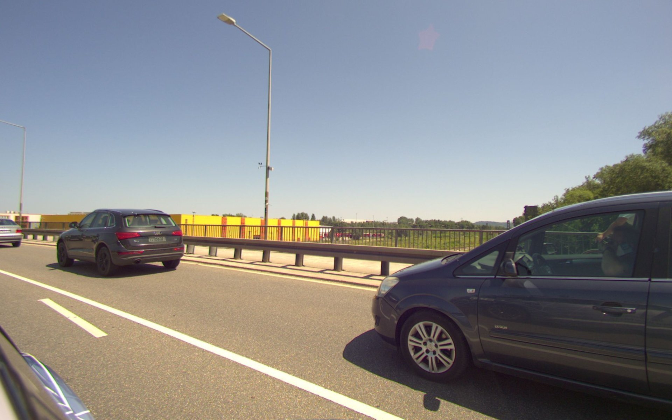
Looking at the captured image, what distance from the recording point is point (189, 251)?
28.0 ft

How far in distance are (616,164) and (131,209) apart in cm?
8874

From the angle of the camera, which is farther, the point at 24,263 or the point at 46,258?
the point at 46,258

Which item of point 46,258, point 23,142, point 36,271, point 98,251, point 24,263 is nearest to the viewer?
point 98,251

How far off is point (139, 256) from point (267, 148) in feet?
25.9

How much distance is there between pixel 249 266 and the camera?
9750mm

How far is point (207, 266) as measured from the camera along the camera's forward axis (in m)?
10.4

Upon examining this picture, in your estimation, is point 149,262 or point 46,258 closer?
point 149,262

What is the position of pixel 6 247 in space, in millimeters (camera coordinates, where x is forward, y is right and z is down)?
(17330, -16072, 1888)

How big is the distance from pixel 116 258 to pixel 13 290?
1.83 metres

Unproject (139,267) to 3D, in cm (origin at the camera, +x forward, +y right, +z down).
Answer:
(802, -439, 132)

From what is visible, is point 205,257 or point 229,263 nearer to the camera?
point 229,263

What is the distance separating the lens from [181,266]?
9.21 metres

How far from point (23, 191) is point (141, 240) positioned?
29027mm

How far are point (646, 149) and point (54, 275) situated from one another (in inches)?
3856

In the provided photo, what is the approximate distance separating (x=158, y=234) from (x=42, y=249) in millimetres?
12940

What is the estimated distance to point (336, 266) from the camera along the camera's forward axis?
31.2 feet

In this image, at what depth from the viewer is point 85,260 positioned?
9048 millimetres

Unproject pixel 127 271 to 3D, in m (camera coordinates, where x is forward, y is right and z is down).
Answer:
(8.04, -4.69, 1.40)

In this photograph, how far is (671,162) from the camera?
7199 centimetres

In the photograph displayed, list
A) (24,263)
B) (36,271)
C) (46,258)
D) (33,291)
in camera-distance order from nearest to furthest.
(33,291) → (36,271) → (24,263) → (46,258)

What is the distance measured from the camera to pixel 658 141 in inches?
2694

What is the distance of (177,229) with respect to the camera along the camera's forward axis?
855 cm
